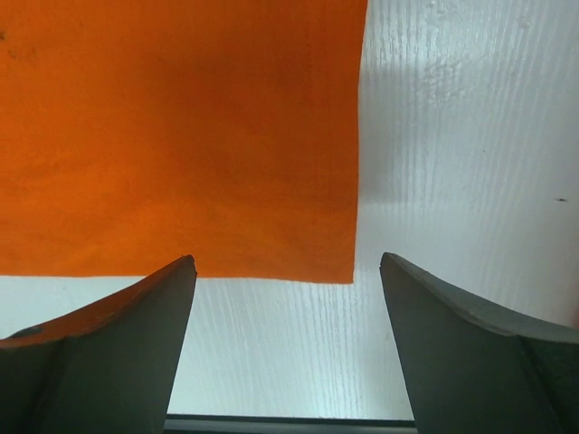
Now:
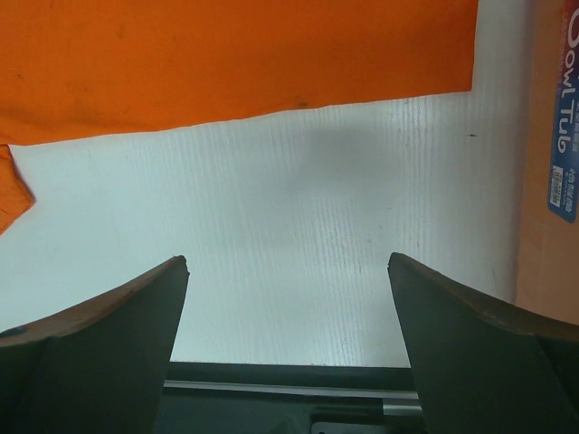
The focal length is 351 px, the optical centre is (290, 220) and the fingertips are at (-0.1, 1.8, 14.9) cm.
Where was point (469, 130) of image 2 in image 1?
[558, 193]
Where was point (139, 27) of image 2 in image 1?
out of view
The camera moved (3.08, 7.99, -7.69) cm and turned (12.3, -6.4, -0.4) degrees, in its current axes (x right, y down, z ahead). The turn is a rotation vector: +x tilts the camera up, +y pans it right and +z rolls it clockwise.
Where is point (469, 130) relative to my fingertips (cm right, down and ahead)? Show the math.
In image 1: (558, 193)
Lens distortion: small
Without the rotation = (558, 193) rotated by (-12.3, 6.4, 0.4) degrees = (629, 272)
Disparity in x = 629 - 469 = 160 px
Pixels from centre = 629 - 290 = 339 px
Depth = (focal length * move right - pixels from centre * move ahead) / disparity = (351 * 3.08 - 339 * (-7.69)) / 160 = (1081.08 - (-2606.91)) / 160 = 3687.99 / 160 = 23.0 cm
Right of the camera = (x - centre x) * depth / focal length = (469 - 290) * 23.0 / 351 = 11.7 cm
Down from the camera = (y - centre y) * depth / focal length = (130 - 220) * 23.0 / 351 = -5.9 cm
From the fingertips = (right, down, depth) - fingertips = (11.7, -5.9, 23.0) - (-0.1, 1.8, 14.9) = (11.8, -7.7, 8.1) cm
Between the fingers? no
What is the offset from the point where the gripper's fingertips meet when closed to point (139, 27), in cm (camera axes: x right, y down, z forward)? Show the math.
In image 1: out of view, so can't triangulate
Estimated depth ~ 25.2 cm
Right of the camera ~ -11.0 cm
Down from the camera ~ -14.1 cm
From the fingertips = (right, down, depth) - fingertips = (-11.0, -14.1, 25.2) - (-0.1, 1.8, 14.9) = (-10.9, -15.9, 10.3) cm
Between the fingers? no
